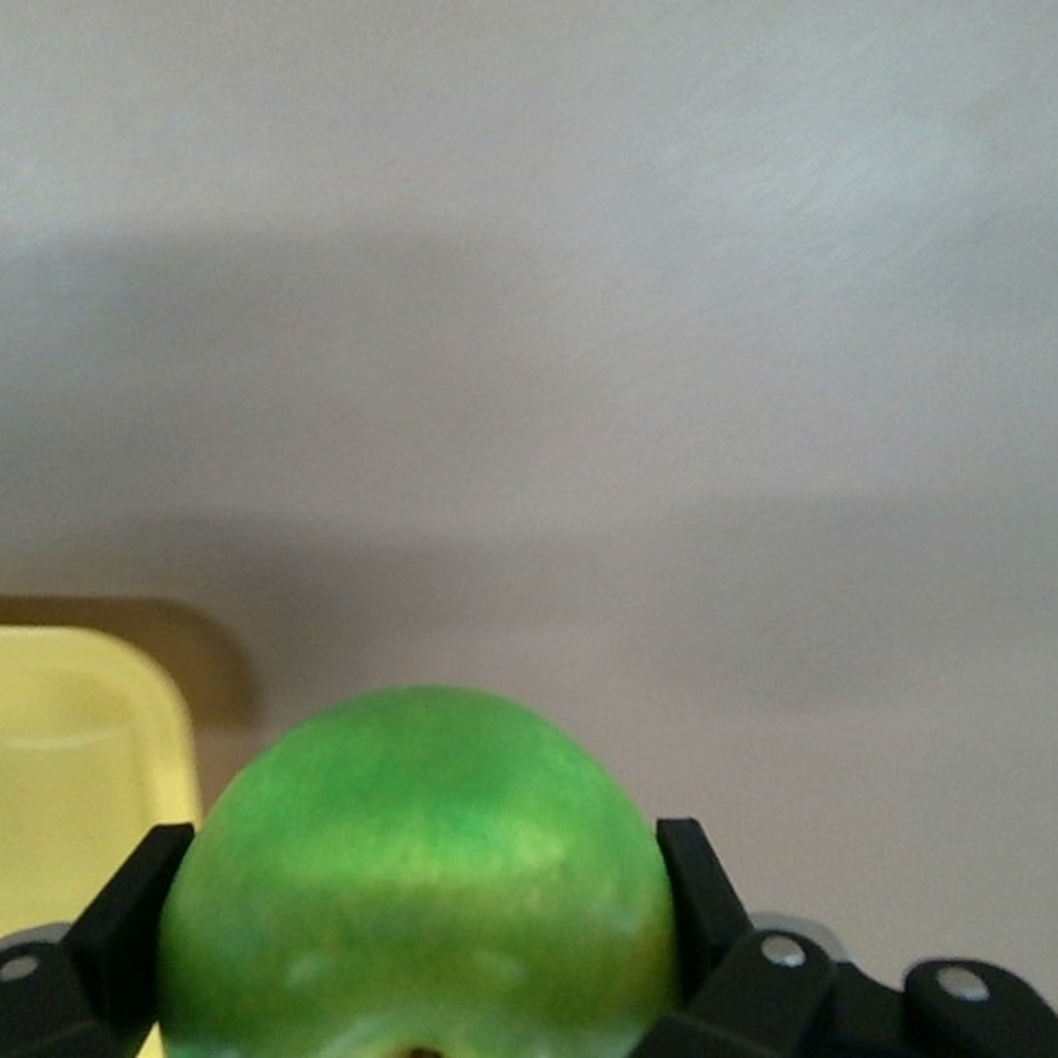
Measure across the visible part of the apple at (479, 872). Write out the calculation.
Physical size ~ 7.2 cm
Opposite edges: (179, 872), (664, 872)
Apparent size = 664 - 179 = 485 px
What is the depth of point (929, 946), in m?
0.353
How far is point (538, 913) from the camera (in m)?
0.111
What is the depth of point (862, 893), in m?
0.343
